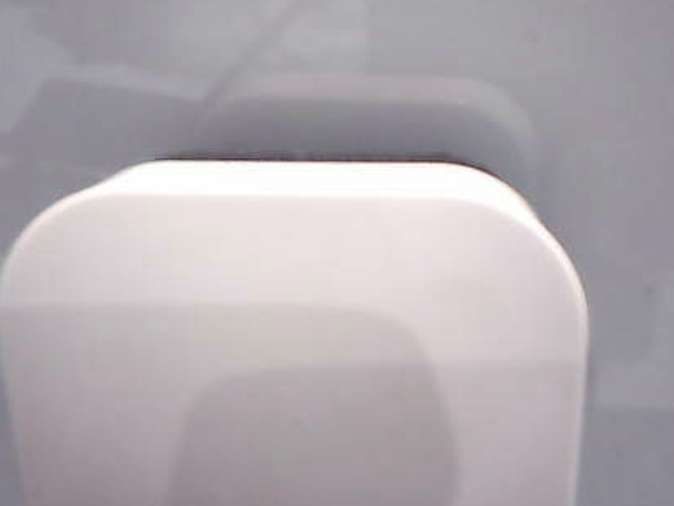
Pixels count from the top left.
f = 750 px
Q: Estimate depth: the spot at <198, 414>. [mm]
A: 83 mm
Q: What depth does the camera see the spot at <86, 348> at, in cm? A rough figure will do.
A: 8 cm
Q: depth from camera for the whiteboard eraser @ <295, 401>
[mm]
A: 82 mm
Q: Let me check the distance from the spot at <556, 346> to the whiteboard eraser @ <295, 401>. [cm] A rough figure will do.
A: 3 cm
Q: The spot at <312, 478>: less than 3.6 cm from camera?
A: no
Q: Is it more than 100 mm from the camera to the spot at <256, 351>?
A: no
